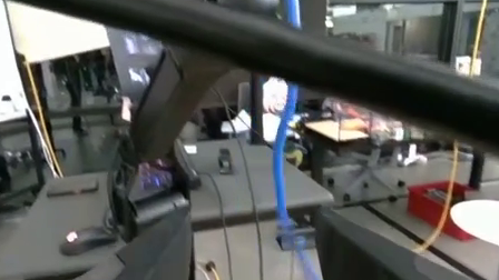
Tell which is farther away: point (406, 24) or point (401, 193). Point (406, 24) is further away.
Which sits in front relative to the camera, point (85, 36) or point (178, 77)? Point (178, 77), it seems.
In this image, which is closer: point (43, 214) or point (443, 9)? I'd say point (43, 214).
